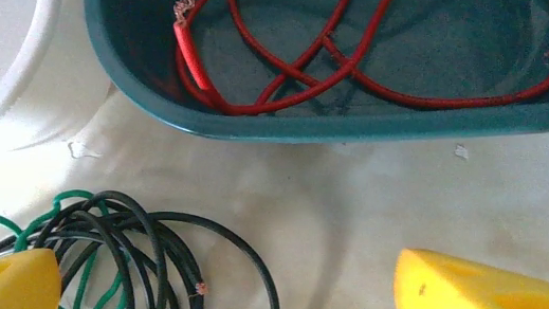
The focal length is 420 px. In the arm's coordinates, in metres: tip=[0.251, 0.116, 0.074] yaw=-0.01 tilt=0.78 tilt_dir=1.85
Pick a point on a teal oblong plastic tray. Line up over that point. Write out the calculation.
Teal oblong plastic tray: at (470, 30)
Spot straight below the gripper: (271, 257)
Gap right in the picture ~ 0.077 m
Gap up in the picture ~ 0.080 m
Picture right, in the arm's axes = (cos(yaw), sin(yaw)) = (cos(-0.01), sin(-0.01)) = (1.000, -0.010)
Picture up, in the arm's axes = (-sin(yaw), cos(yaw)) = (0.010, 1.000)
Move = gap right * picture right + gap up * picture up = 0.077 * (1.000, -0.010) + 0.080 * (0.010, 1.000) = (0.078, 0.079) m
New position = tip + move = (0.251, 0.116) + (0.078, 0.079) = (0.329, 0.195) m
Length of the move = sqrt(0.078**2 + 0.079**2) = 0.111 m
Lined up already (within 0.02 m)? 0.111 >= 0.02, so no
